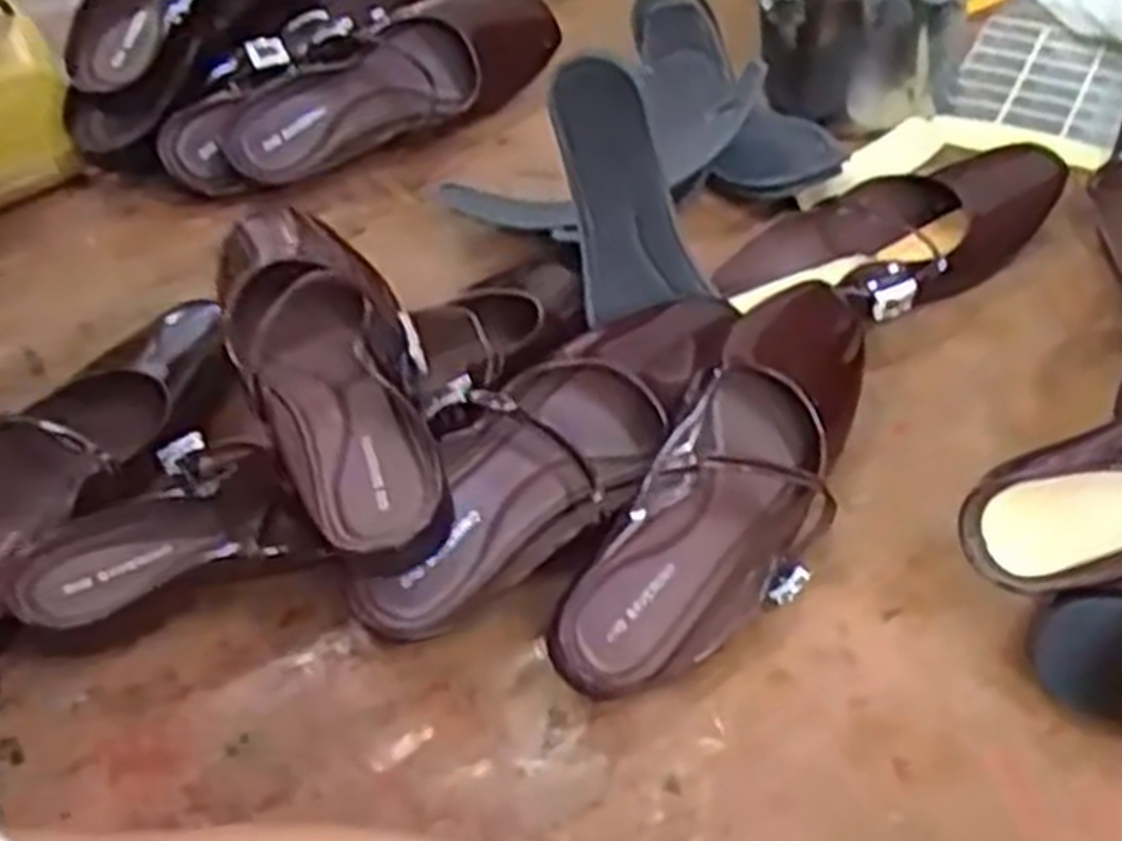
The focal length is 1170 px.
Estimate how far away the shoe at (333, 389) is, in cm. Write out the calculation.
Edges: (252, 215), (419, 560)
Physical span across the line of sight ≈ 18.1 cm
Span in the image = sqrt((419 - 252)^2 + (560 - 215)^2) = 383 px
Depth = focal length * physical span / span in the image = 1170 * 18.1 / 383 = 55.3 cm
